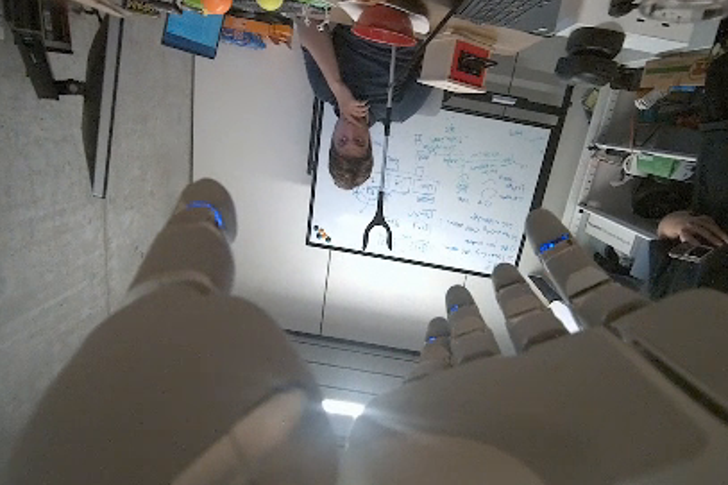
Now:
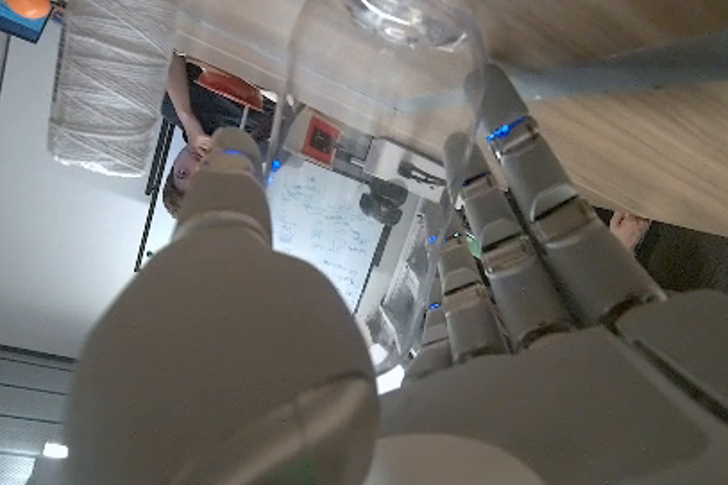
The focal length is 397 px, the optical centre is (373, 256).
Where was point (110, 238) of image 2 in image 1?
[282, 221]
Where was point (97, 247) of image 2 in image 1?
[274, 230]
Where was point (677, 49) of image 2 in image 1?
out of view
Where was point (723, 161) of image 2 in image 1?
out of view
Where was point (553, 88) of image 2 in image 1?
out of view
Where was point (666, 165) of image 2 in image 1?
out of view
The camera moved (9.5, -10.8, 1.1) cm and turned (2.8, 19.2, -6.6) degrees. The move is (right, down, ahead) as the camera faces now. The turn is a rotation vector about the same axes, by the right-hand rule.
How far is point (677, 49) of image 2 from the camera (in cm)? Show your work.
In image 1: out of view, so can't triangulate
Depth ≈ 9.1 cm
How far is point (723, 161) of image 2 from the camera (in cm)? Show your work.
In image 1: out of view, so can't triangulate
Depth ≈ 14.5 cm
